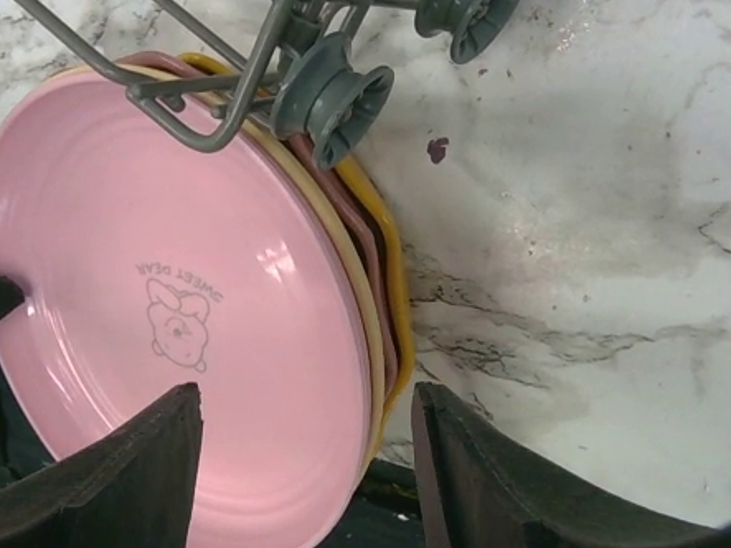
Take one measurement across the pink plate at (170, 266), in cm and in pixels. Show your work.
Actual size ≈ 19.2 cm
Opposite edges: (26, 99), (319, 539)
Size in the image = √((319 − 26)² + (539 − 99)²) = 529 px
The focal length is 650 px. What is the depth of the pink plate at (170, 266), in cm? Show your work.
Distance = focal length × actual size / size in the image = 650 × 19.2 / 529 = 23.6 cm
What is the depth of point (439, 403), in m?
0.13
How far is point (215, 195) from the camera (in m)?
0.23
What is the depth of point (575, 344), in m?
0.23
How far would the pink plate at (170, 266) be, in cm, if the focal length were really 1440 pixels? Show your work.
Distance = focal length × actual size / size in the image = 1440 × 19.2 / 529 = 52.3 cm
